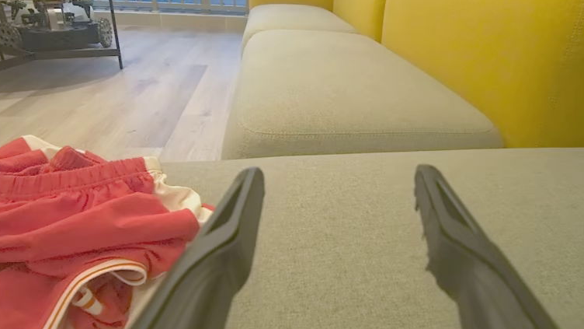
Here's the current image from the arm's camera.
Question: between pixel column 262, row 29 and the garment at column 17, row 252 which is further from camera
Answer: pixel column 262, row 29

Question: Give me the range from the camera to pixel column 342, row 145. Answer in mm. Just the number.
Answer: 717

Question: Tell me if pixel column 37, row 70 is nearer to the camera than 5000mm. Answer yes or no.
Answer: yes

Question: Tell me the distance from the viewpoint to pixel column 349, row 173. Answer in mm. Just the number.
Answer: 468

